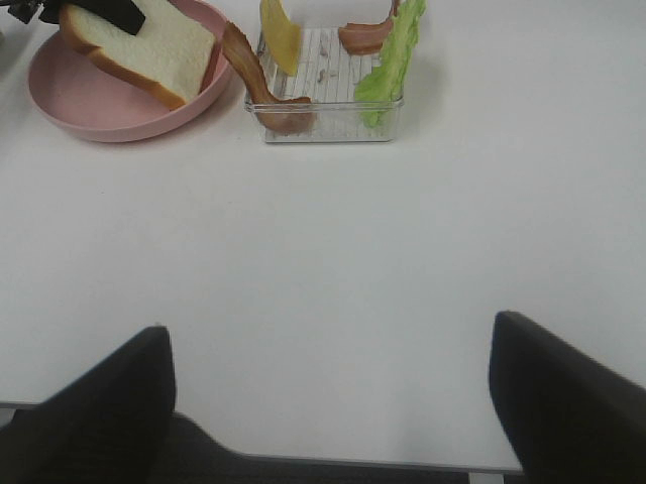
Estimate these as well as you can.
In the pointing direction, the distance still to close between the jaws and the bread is 394 mm.
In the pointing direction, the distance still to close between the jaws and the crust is 342 mm.
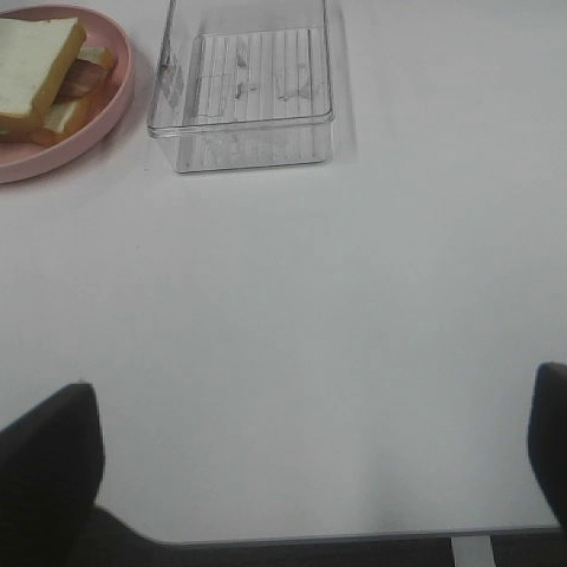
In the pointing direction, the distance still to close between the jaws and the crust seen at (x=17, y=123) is 352 mm.
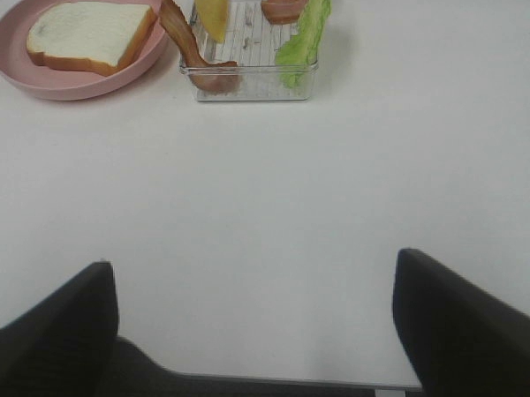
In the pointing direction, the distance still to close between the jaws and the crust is 390 mm.
